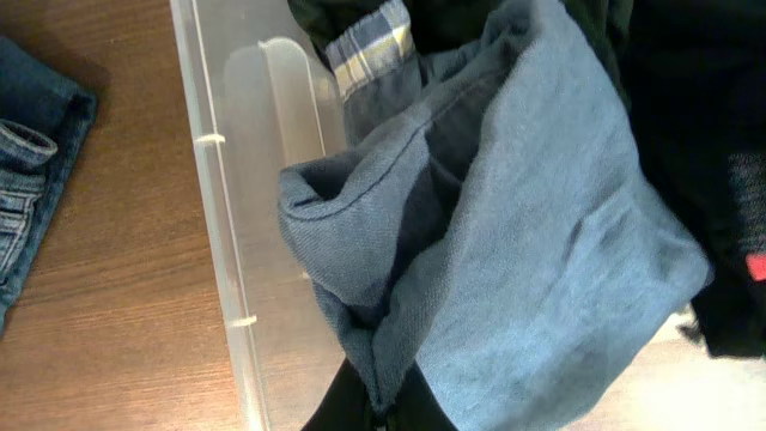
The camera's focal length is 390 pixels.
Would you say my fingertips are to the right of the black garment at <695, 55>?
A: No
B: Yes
A

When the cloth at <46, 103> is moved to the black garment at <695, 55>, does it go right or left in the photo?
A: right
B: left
A

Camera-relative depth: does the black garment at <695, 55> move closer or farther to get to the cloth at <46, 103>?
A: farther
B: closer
A

